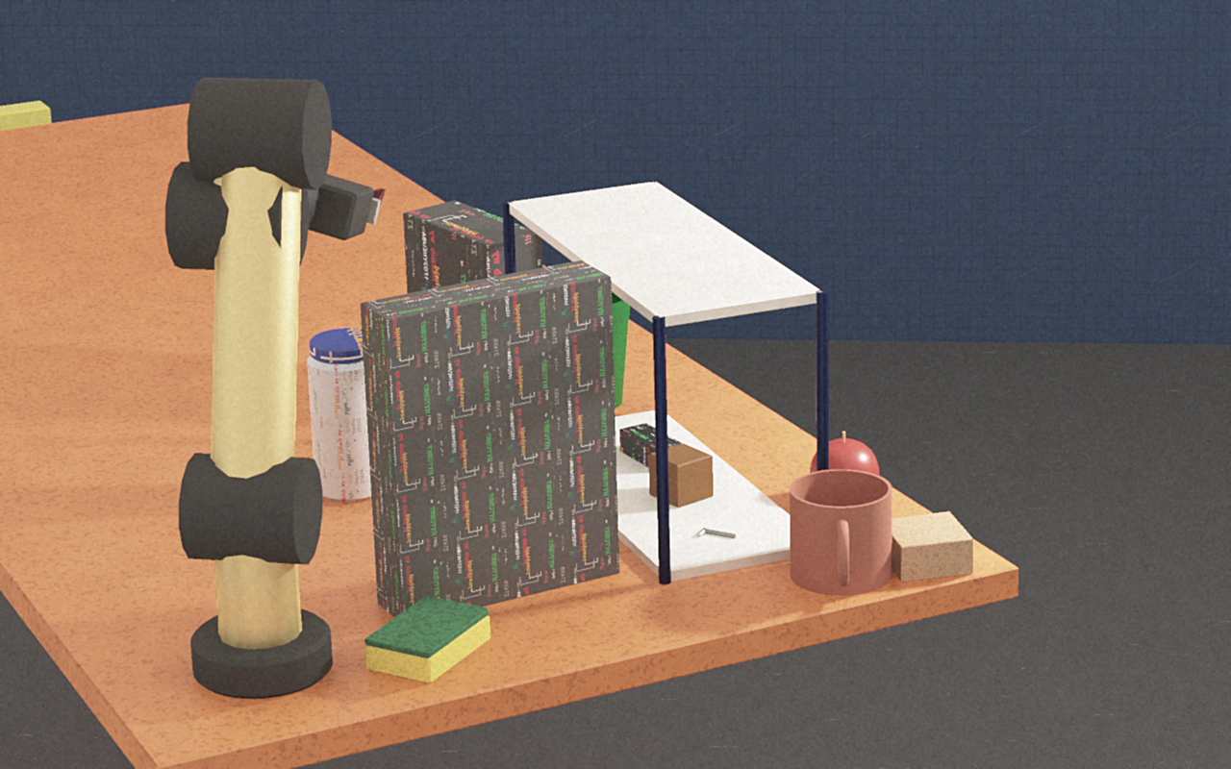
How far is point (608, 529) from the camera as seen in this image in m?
2.714

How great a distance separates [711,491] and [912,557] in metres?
0.247

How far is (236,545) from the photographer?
8.154 feet

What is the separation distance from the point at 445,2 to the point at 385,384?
3437mm

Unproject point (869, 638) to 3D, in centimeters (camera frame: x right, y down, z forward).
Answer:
(39.2, 39.2, 478.6)

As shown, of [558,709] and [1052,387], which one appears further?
[1052,387]

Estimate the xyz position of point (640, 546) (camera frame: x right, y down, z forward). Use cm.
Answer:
(2.3, 14.4, 276.6)

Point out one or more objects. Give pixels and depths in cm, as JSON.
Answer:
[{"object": "box", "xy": [492, 436], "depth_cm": 262.9}, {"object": "sponge", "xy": [427, 639], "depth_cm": 254.6}]

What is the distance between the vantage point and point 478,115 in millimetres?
6003

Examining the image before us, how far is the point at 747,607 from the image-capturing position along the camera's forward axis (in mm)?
2658

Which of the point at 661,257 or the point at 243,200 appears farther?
the point at 661,257

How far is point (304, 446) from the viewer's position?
9.994 feet

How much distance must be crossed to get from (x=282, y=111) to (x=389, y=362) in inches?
9.27

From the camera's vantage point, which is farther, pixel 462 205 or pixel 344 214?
pixel 462 205

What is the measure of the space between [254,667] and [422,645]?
0.138 metres

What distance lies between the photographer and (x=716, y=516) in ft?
9.272

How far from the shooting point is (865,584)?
2678mm

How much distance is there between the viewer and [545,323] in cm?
262.1
